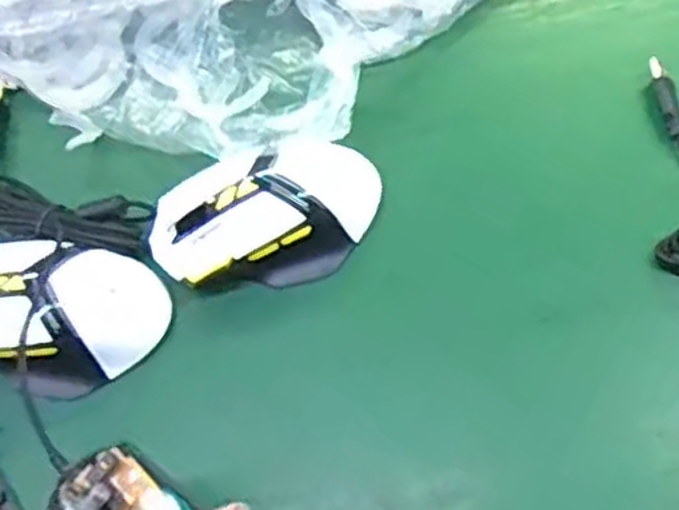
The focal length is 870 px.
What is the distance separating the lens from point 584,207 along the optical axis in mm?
469

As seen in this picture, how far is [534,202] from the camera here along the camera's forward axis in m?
0.47

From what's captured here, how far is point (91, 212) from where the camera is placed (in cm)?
46.3

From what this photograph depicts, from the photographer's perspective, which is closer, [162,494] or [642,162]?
[162,494]

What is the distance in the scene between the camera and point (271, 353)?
1.457 feet

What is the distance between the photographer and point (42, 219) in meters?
0.47

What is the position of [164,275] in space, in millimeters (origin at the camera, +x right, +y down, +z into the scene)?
(-90, 10, 456)

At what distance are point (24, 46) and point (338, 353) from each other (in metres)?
0.26

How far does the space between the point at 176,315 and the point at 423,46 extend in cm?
20.5

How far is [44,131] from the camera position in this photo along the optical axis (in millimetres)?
515

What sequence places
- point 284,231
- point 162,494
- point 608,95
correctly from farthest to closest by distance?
1. point 608,95
2. point 284,231
3. point 162,494

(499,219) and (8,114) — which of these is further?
(8,114)

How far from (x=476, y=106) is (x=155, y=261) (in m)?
0.20

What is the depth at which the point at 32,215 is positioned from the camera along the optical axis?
0.47 metres

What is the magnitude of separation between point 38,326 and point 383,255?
173 millimetres

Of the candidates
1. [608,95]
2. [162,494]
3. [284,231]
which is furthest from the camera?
[608,95]

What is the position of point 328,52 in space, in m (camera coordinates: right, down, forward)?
(-0.006, -0.114, 0.480)

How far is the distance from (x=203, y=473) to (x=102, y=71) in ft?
0.78

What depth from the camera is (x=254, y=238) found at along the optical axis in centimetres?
43.8

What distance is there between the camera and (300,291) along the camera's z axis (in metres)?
0.46

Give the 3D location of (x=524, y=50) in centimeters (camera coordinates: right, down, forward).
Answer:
(10.9, -12.0, 49.5)

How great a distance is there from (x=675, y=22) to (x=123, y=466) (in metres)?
0.39

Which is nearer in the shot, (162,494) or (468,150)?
(162,494)
